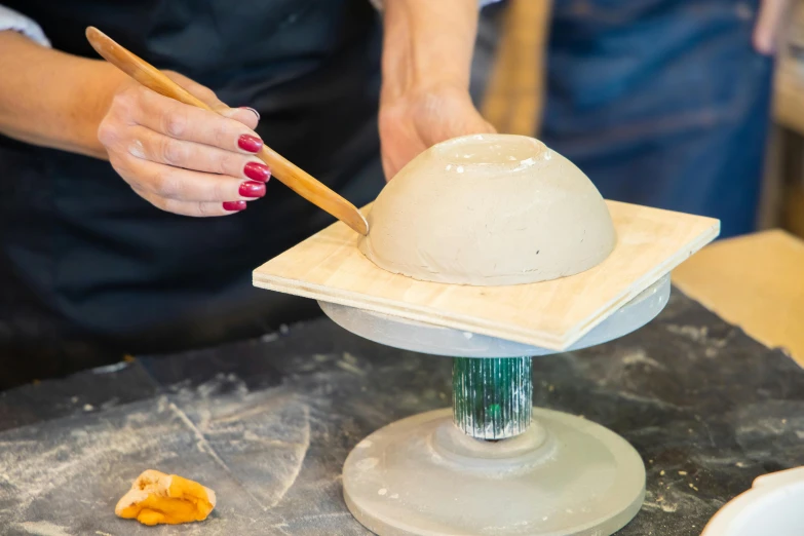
(1) What distance is the square plywood board seen at (496,304) from the camera at (inches)? A rough figure will do.
Solution: 31 inches.
(2) Depth reading at the green metallic cylinder seen at (492,396) (inches)? A rough figure will do.
Solution: 34 inches.
(3) Work out which of the spot at pixel (193,420) and the wooden modeling tool seen at (265,154) is closer to the camera.
Solution: The wooden modeling tool seen at (265,154).
(4) Checking: how far is the clay dome seen at (489,215) from my camera right now (inches)? A rough figure will do.
Solution: 31 inches.
(5) Identify whichever of the spot at pixel (799,405) and the spot at pixel (129,289) lies farther from the camera.
Solution: The spot at pixel (129,289).
(6) how far away is the orange clay lump seen at (165,500) from the camera in this shot
Report lengths in inches. A rough figure will do.
Solution: 33 inches.
(7) Distance of the spot at pixel (680,241) from the lens (inches)? A rough figure will do.
Solution: 33 inches.
